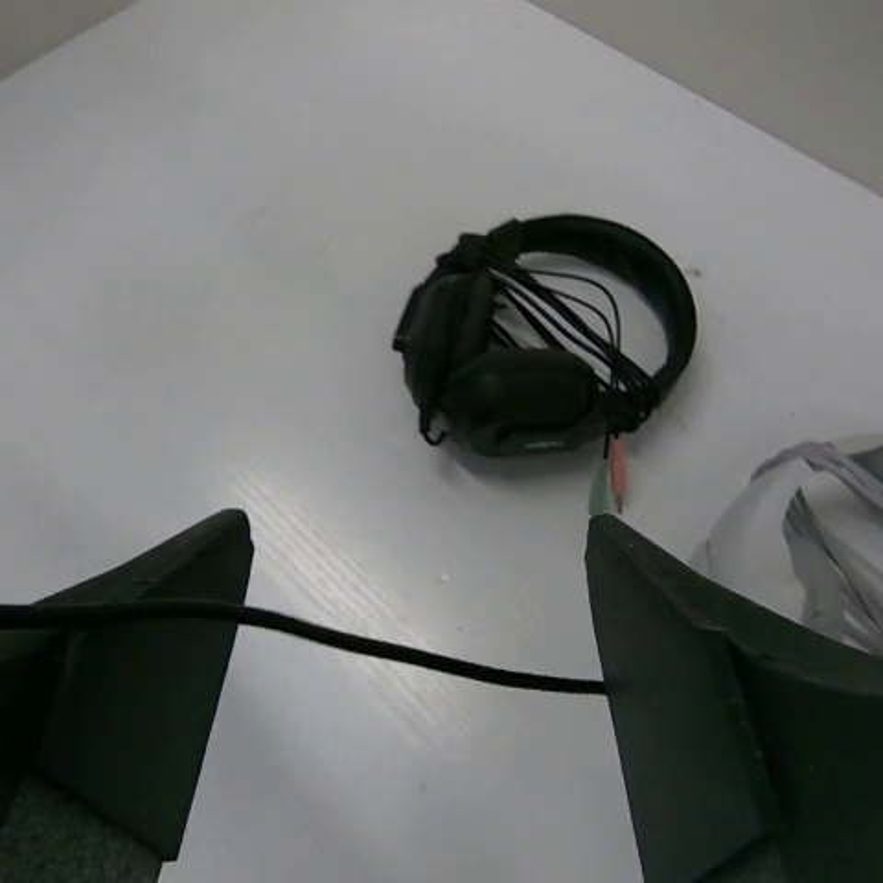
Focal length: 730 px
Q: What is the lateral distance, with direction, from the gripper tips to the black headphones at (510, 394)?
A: 41 mm right to line up with the black headphones at (510, 394).
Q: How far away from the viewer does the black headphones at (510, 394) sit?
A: Roughly 387 mm.
